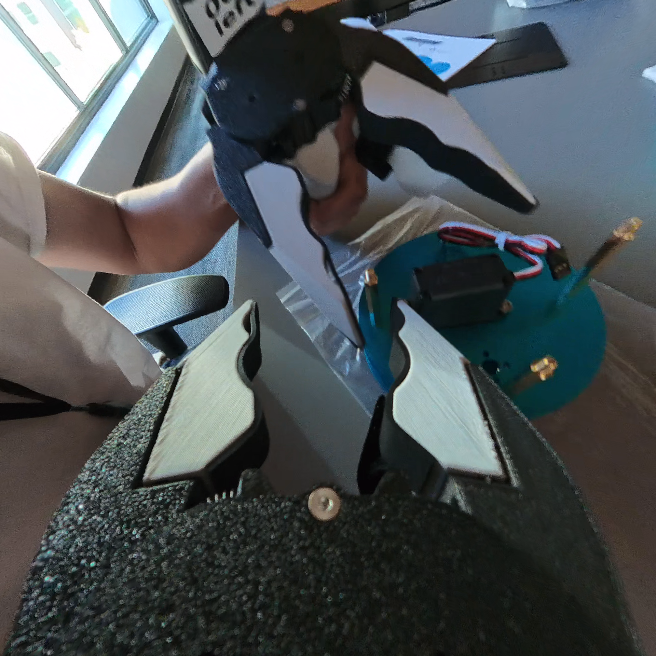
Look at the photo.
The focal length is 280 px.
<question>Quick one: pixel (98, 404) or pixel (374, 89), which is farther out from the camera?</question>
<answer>Pixel (98, 404)</answer>
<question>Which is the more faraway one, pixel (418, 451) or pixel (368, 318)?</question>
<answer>Pixel (368, 318)</answer>
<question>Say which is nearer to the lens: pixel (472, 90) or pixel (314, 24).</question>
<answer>Pixel (314, 24)</answer>
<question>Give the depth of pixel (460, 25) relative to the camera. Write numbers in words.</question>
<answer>Forty-two centimetres</answer>
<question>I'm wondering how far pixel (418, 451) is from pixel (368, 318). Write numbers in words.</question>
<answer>Eleven centimetres</answer>
